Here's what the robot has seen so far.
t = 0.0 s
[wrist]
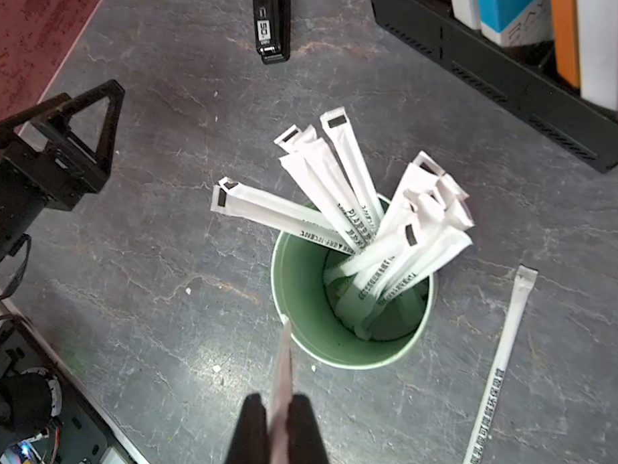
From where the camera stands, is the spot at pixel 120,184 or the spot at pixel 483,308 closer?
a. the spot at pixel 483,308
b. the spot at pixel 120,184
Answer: a. the spot at pixel 483,308
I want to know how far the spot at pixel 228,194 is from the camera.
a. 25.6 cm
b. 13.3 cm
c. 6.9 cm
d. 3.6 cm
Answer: a. 25.6 cm
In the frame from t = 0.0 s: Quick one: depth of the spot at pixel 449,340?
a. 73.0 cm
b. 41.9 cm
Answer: b. 41.9 cm
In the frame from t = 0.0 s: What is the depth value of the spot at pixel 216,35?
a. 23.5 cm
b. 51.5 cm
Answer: b. 51.5 cm
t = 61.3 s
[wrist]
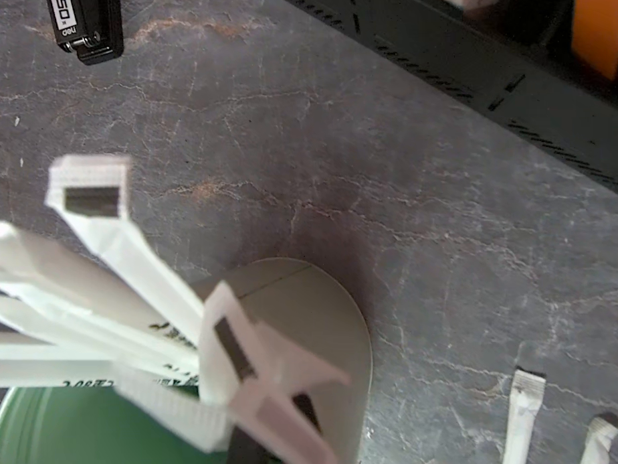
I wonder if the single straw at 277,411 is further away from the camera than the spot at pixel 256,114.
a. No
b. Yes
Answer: a. No
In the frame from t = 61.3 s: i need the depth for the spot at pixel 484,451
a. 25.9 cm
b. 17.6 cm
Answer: a. 25.9 cm
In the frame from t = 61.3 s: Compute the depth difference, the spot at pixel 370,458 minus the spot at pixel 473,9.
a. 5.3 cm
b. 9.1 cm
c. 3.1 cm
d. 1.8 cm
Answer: b. 9.1 cm
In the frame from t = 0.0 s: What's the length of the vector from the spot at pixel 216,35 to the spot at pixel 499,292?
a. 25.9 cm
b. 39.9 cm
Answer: b. 39.9 cm
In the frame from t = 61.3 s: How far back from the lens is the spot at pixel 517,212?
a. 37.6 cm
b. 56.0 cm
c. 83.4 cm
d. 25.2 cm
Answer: d. 25.2 cm
